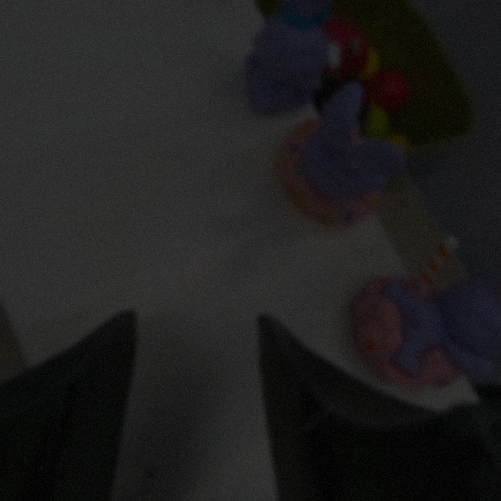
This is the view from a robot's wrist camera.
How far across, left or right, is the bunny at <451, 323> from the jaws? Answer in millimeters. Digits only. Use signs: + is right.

+114

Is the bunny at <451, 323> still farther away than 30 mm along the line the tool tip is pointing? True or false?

false

